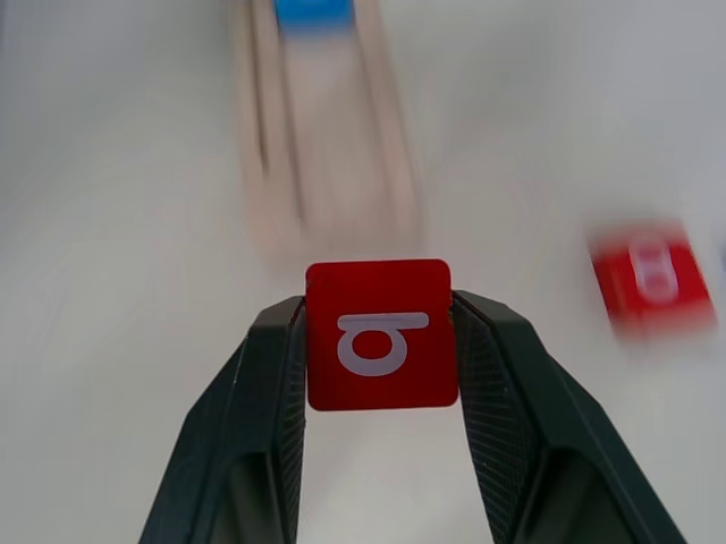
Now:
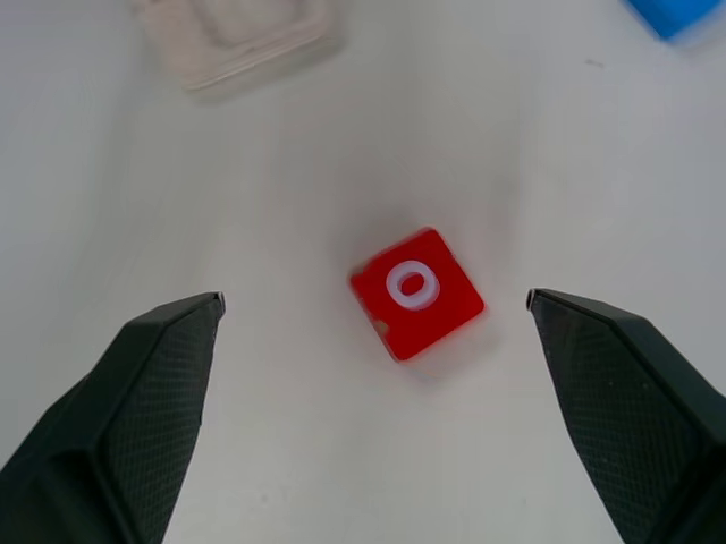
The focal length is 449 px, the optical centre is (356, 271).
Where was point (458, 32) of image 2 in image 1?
[582, 230]
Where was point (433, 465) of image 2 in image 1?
out of view
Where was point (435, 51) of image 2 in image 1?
[551, 243]
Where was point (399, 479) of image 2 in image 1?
out of view
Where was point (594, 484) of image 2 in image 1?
on the gripper
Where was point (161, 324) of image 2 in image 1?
on the gripper
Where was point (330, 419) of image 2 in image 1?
out of view
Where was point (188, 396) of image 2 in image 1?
on the gripper
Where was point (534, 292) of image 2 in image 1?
on the gripper
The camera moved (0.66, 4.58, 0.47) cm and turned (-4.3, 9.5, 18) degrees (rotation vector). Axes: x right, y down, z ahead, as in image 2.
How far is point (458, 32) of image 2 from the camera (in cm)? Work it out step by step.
Match in image 1: (582, 230)
Lens distortion: small
Without the rotation = (582, 230) rotated by (4.3, -9.5, -18) degrees = (472, 146)
Shift in y = 146 - 32 = 114 px
Pixels from centre = 146 - 271 = -125 px
Depth = (focal length * move down - pixels from centre * move ahead) / shift = (449 * 4.58 - (-125) * 0.47) / 114 = (2056.42 - (-58.75)) / 114 = 2115.17 / 114 = 18.6 cm
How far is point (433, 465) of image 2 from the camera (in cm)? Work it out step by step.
Match in image 1: out of view, so can't triangulate
Estimated depth ≈ 14.5 cm
